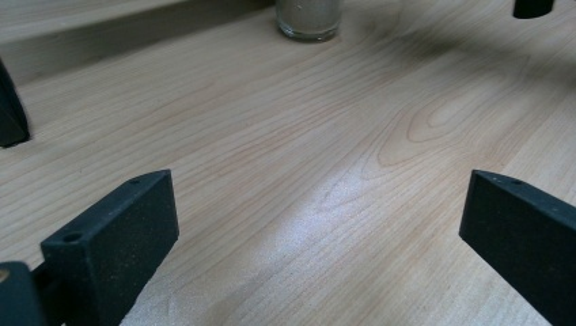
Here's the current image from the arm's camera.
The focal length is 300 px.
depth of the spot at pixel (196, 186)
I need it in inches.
6.1

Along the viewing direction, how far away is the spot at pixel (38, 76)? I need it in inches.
8.8

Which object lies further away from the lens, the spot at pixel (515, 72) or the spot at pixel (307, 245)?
spot at pixel (515, 72)

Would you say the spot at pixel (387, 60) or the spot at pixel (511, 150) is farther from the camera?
spot at pixel (387, 60)

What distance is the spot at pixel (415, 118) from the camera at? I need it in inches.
7.9

